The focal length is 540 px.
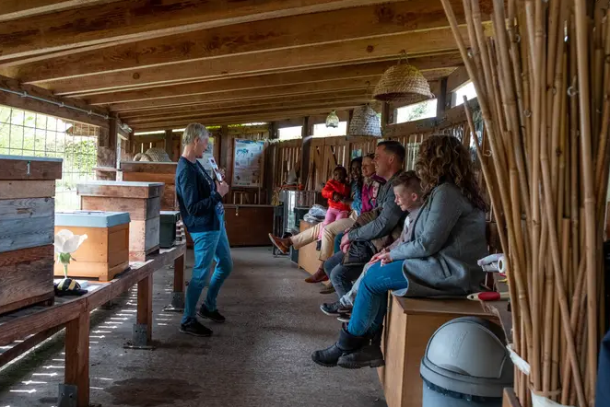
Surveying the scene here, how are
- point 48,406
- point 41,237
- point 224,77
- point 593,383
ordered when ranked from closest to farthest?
point 593,383
point 41,237
point 48,406
point 224,77

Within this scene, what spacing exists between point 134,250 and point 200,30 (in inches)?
87.7

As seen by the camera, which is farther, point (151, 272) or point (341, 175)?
point (341, 175)

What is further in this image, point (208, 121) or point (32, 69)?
point (208, 121)

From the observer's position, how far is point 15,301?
7.58ft

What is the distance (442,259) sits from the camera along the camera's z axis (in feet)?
9.81

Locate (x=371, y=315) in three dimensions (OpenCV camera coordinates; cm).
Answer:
(41, 69, 331)

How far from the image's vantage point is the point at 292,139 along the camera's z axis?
11.2 m

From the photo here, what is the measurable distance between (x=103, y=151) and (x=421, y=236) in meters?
6.25

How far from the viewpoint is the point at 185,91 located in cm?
713

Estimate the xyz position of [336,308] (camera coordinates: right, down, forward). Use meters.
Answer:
(0.26, 0.87, 4.47)

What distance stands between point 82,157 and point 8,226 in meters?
6.27

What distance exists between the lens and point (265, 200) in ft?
39.8

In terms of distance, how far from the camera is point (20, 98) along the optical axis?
5.61 meters

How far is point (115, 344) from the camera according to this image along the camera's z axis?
4.19 metres

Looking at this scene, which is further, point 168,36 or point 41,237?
point 168,36

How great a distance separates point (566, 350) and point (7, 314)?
7.05 ft

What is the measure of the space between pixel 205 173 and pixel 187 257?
4.77 m

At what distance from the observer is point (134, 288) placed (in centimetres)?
635

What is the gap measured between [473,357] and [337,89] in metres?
5.92

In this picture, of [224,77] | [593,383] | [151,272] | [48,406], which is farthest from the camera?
[224,77]

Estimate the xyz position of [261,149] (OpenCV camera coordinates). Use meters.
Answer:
(-0.97, -1.19, 11.95)

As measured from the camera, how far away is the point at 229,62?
5745 millimetres
